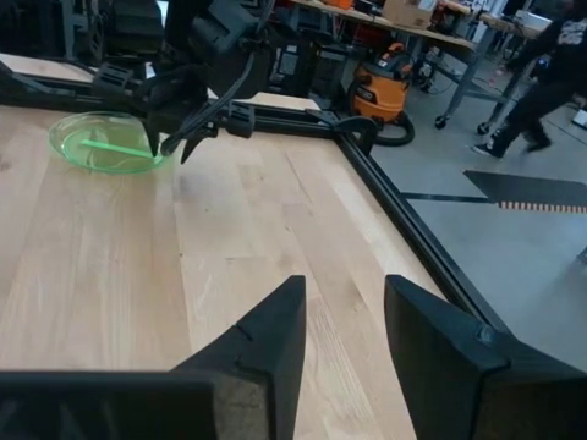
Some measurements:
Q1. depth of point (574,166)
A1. 3.76 meters

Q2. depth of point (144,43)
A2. 0.52 meters

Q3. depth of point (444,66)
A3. 3.77 meters

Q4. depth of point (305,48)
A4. 2.85 meters

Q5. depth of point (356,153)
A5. 0.68 meters

